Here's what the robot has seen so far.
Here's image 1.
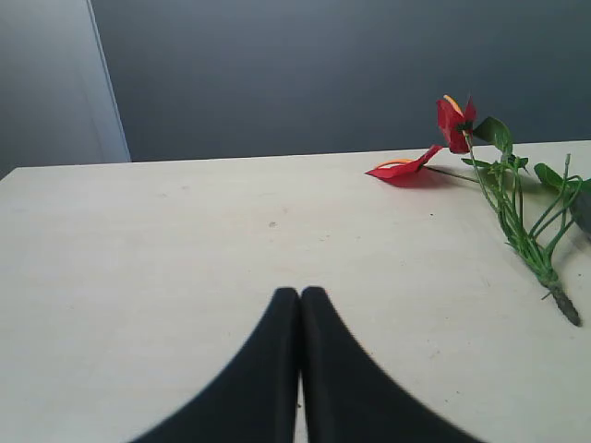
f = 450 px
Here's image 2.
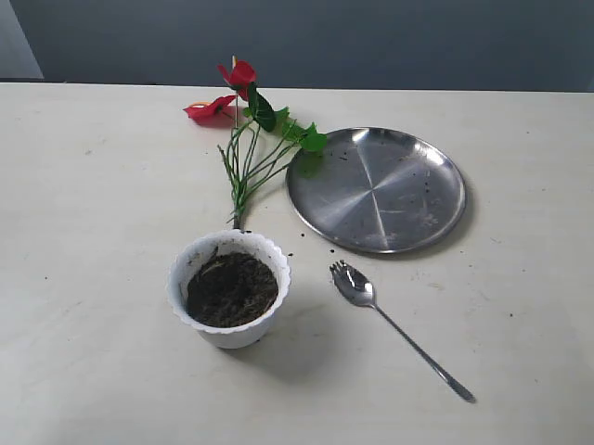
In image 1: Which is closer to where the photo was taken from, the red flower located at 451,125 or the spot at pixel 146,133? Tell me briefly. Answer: The red flower located at 451,125 is closer to the camera.
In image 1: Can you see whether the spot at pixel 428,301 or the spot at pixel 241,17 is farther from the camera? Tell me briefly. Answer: My answer is the spot at pixel 241,17.
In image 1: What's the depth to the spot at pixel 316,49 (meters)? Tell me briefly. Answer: It's 1.008 m away.
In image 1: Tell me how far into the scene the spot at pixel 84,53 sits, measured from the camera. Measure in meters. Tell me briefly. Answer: 1.009 m or so.
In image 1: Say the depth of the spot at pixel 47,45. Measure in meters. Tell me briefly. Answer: 0.990 m.
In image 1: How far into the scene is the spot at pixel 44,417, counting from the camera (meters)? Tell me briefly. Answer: Around 0.328 m.
